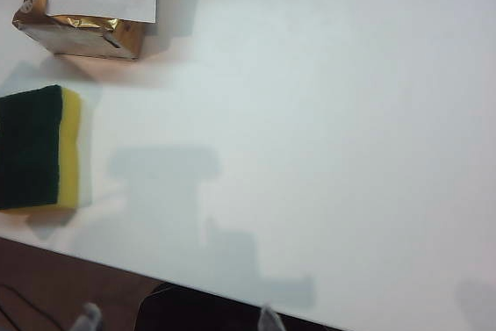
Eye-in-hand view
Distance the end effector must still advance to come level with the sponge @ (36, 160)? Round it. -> 22 cm
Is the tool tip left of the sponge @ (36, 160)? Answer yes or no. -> no
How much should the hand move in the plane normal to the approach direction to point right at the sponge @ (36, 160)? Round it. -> left by 15 cm / down by 10 cm
